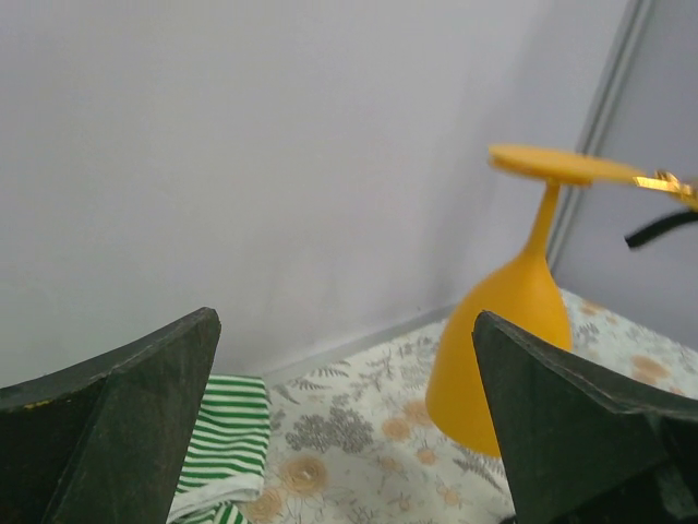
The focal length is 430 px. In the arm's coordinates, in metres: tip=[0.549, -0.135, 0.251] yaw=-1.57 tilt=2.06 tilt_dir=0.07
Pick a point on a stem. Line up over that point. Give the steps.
Stem: pixel (537, 245)
Where the gripper would land: below the picture
Error right in the picture ≈ 0.105 m
Error up in the picture ≈ 0.089 m
Picture right, in the arm's axes = (cos(yaw), sin(yaw)) = (cos(-1.57), sin(-1.57)) = (0.001, -1.000)
Picture up, in the arm's axes = (-sin(yaw), cos(yaw)) = (1.000, 0.001)
Move = error right * picture right + error up * picture up = 0.105 * (0.001, -1.000) + 0.089 * (1.000, 0.001) = (0.089, -0.105) m
New position = tip + move = (0.549, -0.135) + (0.089, -0.105) = (0.638, -0.240) m
Distance to move = sqrt(0.089^2 + (-0.105)^2) = 0.138 m
Lined up to begin with (within 0.02 m)? 0.138 >= 0.02, so no
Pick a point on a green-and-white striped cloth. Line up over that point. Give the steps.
Green-and-white striped cloth: pixel (221, 475)
Where the gripper would land: below the picture
Error right in the picture ≈ -0.071 m
Error up in the picture ≈ 0.115 m
Picture right, in the arm's axes = (cos(yaw), sin(yaw)) = (cos(-1.57), sin(-1.57)) = (0.001, -1.000)
Picture up, in the arm's axes = (-sin(yaw), cos(yaw)) = (1.000, 0.001)
Move = error right * picture right + error up * picture up = -0.071 * (0.001, -1.000) + 0.115 * (1.000, 0.001) = (0.115, 0.071) m
New position = tip + move = (0.549, -0.135) + (0.115, 0.071) = (0.664, -0.064) m
Distance to move = sqrt(0.115^2 + 0.071^2) = 0.135 m
Lined up to begin with (within 0.02 m)? 0.135 >= 0.02, so no
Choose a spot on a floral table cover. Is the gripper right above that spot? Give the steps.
Floral table cover: pixel (360, 455)
Where the gripper would land: below the picture
Error right in the picture ≈ 0.043 m
Error up in the picture ≈ 0.162 m
Picture right, in the arm's axes = (cos(yaw), sin(yaw)) = (cos(-1.57), sin(-1.57)) = (0.001, -1.000)
Picture up, in the arm's axes = (-sin(yaw), cos(yaw)) = (1.000, 0.001)
Move = error right * picture right + error up * picture up = 0.043 * (0.001, -1.000) + 0.162 * (1.000, 0.001) = (0.162, -0.043) m
New position = tip + move = (0.549, -0.135) + (0.162, -0.043) = (0.711, -0.178) m
Distance to move = sqrt(0.162^2 + (-0.043)^2) = 0.168 m
Lined up (within 0.02 m)? 0.168 >= 0.02, so no
